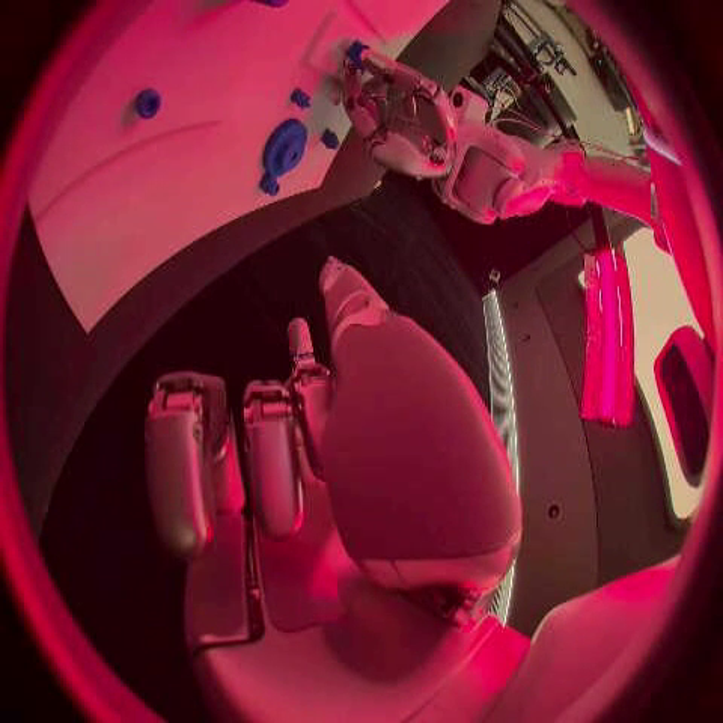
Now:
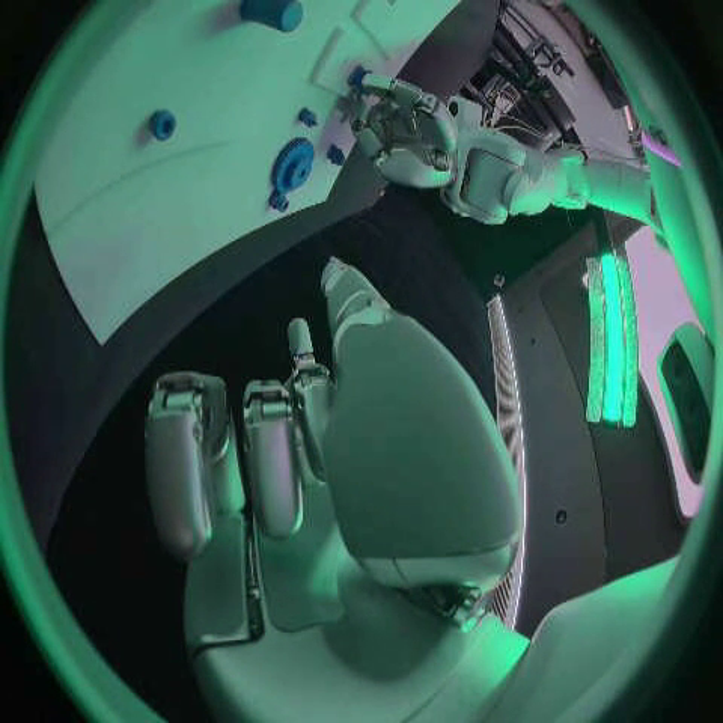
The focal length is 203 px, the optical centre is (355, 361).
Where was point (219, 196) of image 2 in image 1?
[206, 178]
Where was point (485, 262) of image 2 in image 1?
[482, 257]
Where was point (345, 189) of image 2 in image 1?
[340, 175]
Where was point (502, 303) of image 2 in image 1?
[497, 298]
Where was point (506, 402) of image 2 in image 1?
[501, 399]
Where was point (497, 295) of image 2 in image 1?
[493, 290]
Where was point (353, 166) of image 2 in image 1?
[347, 151]
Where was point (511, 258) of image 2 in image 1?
[508, 254]
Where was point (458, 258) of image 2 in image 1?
[455, 251]
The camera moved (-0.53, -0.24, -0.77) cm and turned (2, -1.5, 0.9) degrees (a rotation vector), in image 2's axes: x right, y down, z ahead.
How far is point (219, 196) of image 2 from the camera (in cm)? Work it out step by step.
Match in image 1: (206, 178)
Lens distortion: too large to triangulate
Estimated depth ~ 14.2 cm
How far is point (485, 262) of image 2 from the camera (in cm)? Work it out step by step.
Match in image 1: (482, 257)
Lens distortion: too large to triangulate
Estimated depth ~ 220.1 cm
